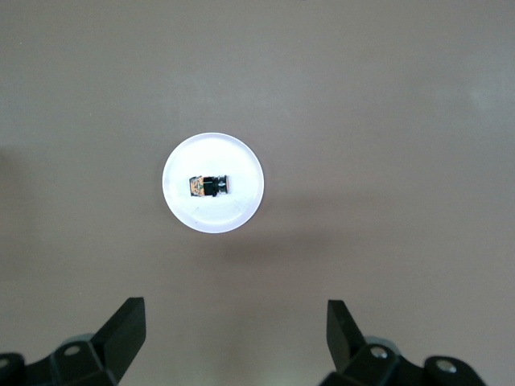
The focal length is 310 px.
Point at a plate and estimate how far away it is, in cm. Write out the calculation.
Position in the image: (208, 154)
Opposite edges: (162, 182), (263, 182)
Span in pixels = 263 - 162 = 101 px
Actual span ≈ 18.5 cm
Depth = focal length * actual span / span in pixels = 310 * 18.5 / 101 = 56.8 cm
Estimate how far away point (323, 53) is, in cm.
56.2
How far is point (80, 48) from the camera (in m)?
0.55
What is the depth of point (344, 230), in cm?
60.9
